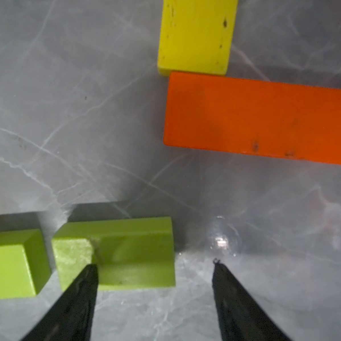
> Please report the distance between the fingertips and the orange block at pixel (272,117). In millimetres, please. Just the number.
89
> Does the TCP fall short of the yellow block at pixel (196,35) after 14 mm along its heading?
yep
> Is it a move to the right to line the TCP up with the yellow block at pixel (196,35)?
yep
